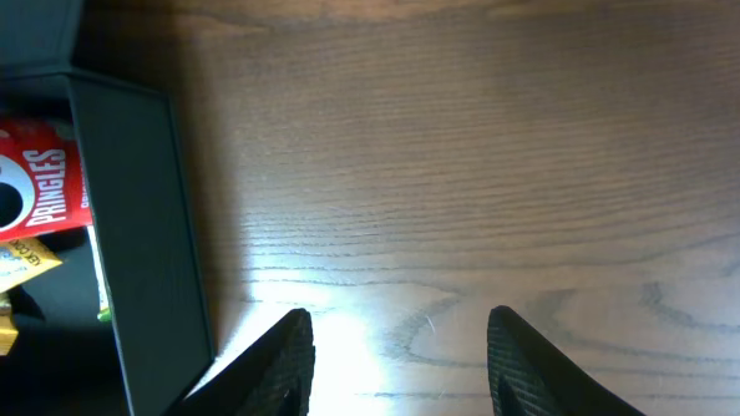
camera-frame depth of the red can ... 7.9 inches.
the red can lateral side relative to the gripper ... Left.
